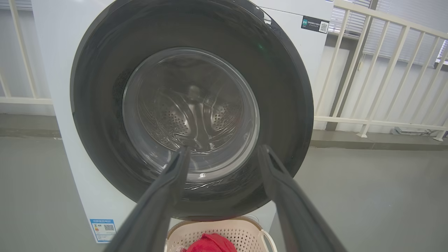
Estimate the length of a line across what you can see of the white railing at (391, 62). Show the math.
Real size ≈ 86.4 cm
Endpoints: (380, 125), (399, 17)
Size in the image = sqrt((399 - 380)^2 + (125 - 17)^2) = 110 px
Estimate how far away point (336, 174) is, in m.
1.04
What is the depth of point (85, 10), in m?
0.29
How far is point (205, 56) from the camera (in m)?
0.34
